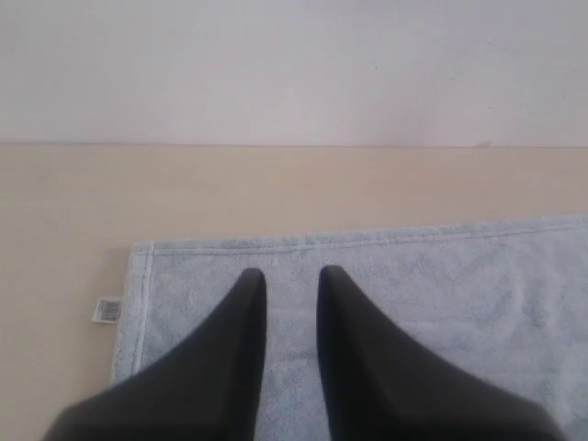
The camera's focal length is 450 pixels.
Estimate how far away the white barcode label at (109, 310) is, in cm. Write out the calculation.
Physical size ≈ 2.3 cm
Edge pixels: (95, 308), (120, 312)
Size in pixels = √((120 - 95)² + (312 - 308)²) = 25 px
Depth = focal length × physical size / size in pixels = 450 × 2.3 / 25 = 41.4 cm
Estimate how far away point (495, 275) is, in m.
0.455
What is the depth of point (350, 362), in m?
0.074
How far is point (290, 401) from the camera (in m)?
0.346
